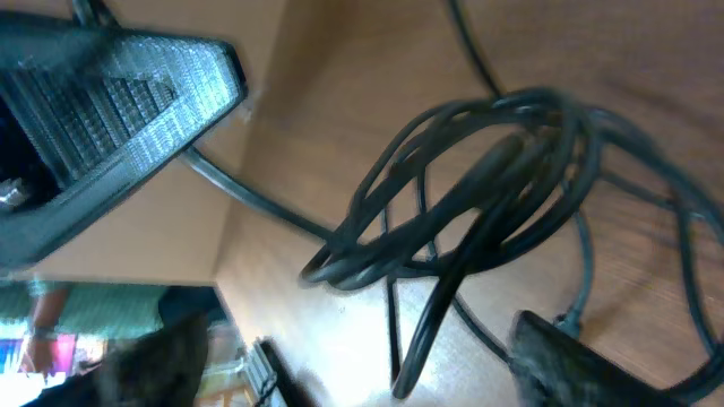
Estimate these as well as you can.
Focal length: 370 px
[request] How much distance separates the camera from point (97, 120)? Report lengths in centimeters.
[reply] Roughly 9.4 centimeters.
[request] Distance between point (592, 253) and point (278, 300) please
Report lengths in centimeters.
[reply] About 45.8 centimeters.
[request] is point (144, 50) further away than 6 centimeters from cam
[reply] Yes.
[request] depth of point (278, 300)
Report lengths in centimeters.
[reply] It's roughly 57.9 centimeters from the lens.
